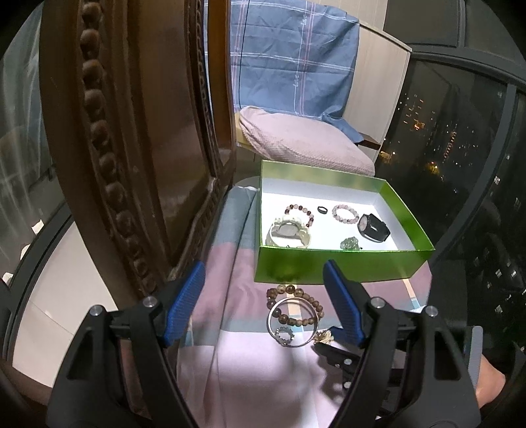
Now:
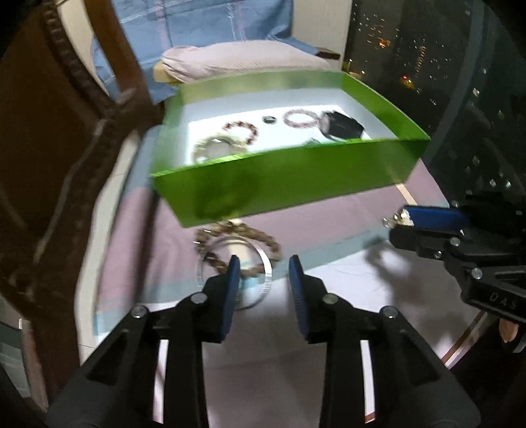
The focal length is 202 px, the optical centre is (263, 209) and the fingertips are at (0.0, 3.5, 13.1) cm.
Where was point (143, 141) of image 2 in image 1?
[226, 198]
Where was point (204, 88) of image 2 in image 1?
[278, 168]
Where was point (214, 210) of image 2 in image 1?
[281, 276]
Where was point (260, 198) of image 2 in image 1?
[313, 275]
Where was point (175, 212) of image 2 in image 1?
[254, 271]
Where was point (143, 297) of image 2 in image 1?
[222, 325]
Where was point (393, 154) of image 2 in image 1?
[405, 260]
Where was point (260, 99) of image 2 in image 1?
[317, 189]
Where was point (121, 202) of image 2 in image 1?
[212, 248]
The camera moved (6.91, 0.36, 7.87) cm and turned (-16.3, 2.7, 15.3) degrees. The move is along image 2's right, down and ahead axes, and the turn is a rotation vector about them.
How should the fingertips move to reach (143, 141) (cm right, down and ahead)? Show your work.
Match in image 1: (226, 198)
Lens distortion: too large to triangulate
Estimated depth ~ 21.8 cm
Right of the camera ~ -15.5 cm
Down from the camera ~ -8.8 cm
From the fingertips = (right, down, depth) - fingertips = (-15.5, -8.8, 21.8) - (0.0, 3.5, 13.1) = (-15.5, -12.3, 8.7) cm
Between the fingers? no
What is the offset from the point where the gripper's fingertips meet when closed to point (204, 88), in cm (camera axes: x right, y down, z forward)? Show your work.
Match in image 1: (278, 168)
Lens distortion: too large to triangulate
Estimated depth ~ 25.2 cm
Right of the camera ~ -8.7 cm
Down from the camera ~ -18.0 cm
From the fingertips = (right, down, depth) - fingertips = (-8.7, -18.0, 25.2) - (0.0, 3.5, 13.1) = (-8.7, -21.5, 12.1) cm
Between the fingers? no
